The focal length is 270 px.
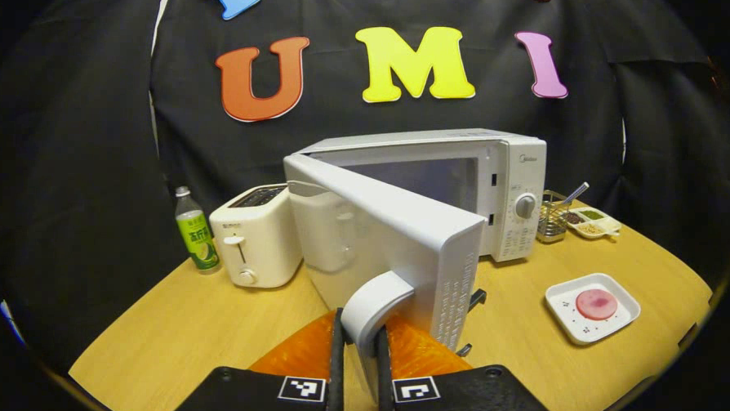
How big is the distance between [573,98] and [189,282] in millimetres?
1276

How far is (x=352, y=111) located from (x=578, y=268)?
2.352 feet

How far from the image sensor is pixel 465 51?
0.648 m

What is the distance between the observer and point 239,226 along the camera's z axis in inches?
14.49

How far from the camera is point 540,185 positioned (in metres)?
0.348

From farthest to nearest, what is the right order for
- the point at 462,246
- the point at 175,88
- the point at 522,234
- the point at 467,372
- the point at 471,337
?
the point at 175,88, the point at 522,234, the point at 471,337, the point at 462,246, the point at 467,372

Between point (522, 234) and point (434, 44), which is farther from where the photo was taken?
point (434, 44)

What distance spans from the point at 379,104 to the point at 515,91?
18.04 inches

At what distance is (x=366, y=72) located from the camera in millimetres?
678

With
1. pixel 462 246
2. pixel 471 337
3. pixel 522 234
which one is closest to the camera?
pixel 462 246

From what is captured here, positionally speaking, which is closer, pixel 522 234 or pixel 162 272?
pixel 522 234

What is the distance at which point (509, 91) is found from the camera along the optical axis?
2.205ft

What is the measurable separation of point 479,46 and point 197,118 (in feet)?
3.068

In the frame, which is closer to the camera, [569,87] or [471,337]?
[471,337]

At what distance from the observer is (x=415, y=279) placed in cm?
11.5

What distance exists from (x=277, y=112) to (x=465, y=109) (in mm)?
564

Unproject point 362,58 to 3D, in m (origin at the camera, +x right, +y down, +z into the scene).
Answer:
(-0.007, -0.496, 0.664)

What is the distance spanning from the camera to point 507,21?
1.928ft

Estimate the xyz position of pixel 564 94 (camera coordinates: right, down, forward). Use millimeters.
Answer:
(708, -439, 641)

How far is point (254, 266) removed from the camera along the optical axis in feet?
1.293

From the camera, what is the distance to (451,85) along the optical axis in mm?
687

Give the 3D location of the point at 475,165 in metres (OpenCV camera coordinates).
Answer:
(0.176, -0.071, 0.385)

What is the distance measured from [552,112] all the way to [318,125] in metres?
0.781
